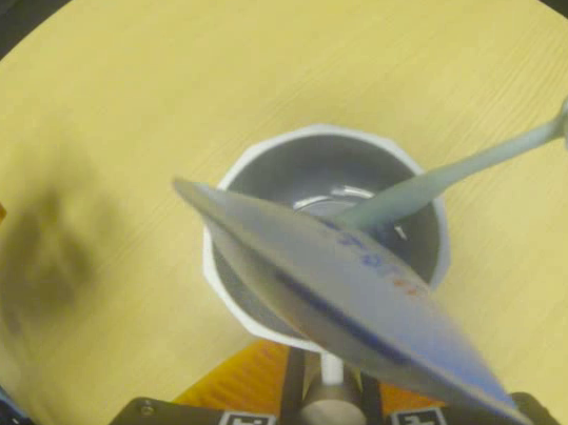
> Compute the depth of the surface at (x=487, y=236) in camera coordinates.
approx. 7.7 inches
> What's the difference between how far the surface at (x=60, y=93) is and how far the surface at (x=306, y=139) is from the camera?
approx. 6.2 inches
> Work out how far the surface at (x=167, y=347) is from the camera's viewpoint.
approx. 8.3 inches
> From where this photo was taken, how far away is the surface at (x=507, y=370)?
approx. 6.6 inches
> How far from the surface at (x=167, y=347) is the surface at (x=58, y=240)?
approx. 5.4 inches
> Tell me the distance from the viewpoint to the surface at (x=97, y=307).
approx. 8.8 inches
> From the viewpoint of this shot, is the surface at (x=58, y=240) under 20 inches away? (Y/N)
Y
